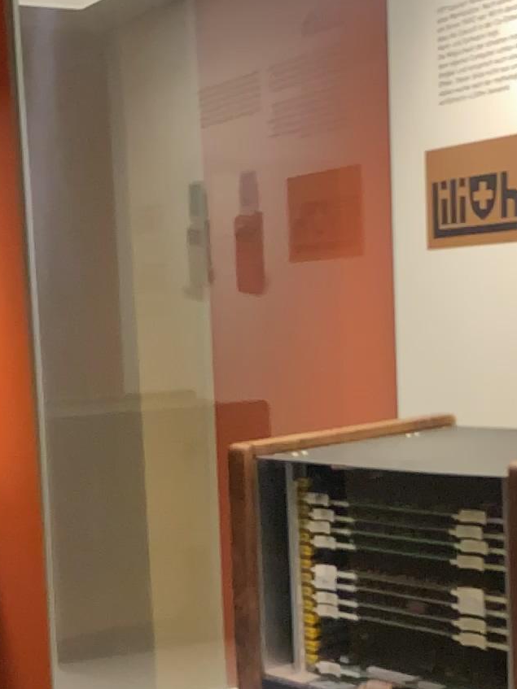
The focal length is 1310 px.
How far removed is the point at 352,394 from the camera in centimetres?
201

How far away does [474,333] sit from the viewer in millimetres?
1756

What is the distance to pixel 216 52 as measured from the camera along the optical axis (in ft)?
7.77

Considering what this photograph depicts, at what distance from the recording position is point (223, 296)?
2.24 meters

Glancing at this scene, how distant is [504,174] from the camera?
172cm

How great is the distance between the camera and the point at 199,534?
7.86ft

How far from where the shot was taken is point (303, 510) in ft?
4.70

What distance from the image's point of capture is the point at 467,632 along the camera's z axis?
1.31 m

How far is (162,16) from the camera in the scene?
2.43 meters

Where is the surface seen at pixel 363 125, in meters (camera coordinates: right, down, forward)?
(0.16, -0.33, 1.98)

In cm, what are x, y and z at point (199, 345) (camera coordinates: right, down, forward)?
(-11, 0, 242)
